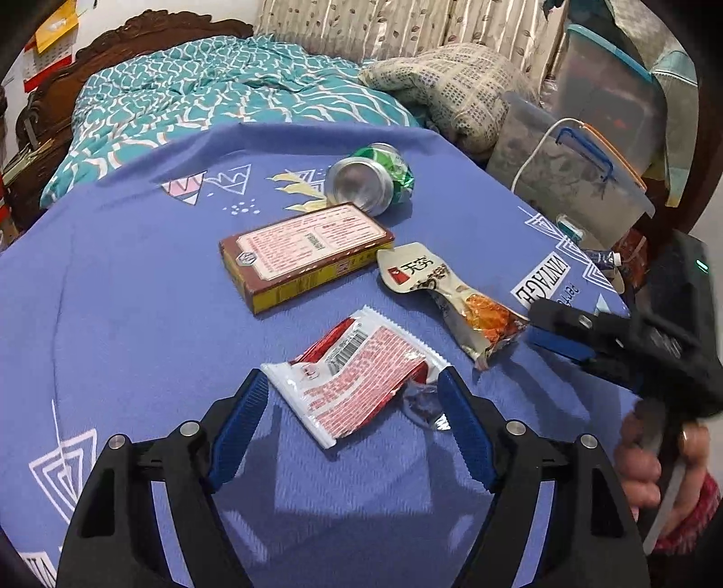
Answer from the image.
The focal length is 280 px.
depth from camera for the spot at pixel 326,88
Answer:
25.0 inches
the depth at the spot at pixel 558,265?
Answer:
11.7 inches
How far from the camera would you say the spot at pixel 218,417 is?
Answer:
3.1 inches
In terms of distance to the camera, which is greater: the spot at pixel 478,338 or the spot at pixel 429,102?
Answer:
The spot at pixel 429,102
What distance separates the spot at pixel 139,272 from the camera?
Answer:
7.0 inches
